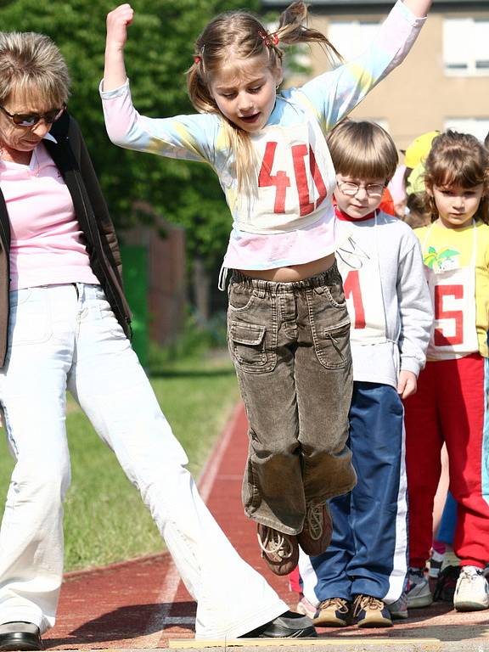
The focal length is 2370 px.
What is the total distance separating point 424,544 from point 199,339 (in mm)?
65232

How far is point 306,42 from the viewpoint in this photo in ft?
29.5

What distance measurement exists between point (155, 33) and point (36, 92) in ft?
135

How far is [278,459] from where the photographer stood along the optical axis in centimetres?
909

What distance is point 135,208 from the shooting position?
57219 mm

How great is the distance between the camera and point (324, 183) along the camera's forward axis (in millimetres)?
8781

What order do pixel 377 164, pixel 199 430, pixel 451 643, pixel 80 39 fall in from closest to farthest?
pixel 451 643
pixel 377 164
pixel 199 430
pixel 80 39

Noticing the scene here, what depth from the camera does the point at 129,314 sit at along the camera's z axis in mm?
9687

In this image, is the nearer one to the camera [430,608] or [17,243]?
[17,243]

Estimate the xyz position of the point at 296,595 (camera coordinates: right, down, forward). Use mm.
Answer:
(265, 1366, 12031)

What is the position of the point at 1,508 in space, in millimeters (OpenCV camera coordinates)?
(-1764, 1321, 17219)

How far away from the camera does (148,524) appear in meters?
16.5

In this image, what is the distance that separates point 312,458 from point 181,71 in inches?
1646

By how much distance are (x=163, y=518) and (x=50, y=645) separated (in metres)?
0.97

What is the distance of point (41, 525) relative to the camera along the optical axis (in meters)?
8.96

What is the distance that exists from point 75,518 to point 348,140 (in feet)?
22.4

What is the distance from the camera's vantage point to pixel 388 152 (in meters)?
10.4

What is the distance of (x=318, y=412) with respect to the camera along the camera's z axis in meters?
9.03

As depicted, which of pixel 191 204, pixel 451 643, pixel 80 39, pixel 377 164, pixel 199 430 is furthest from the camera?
pixel 191 204

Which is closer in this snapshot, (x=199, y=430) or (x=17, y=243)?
(x=17, y=243)

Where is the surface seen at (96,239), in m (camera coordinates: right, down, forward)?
(-0.59, -0.34, 9.41)

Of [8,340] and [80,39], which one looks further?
[80,39]

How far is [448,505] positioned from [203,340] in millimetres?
64376
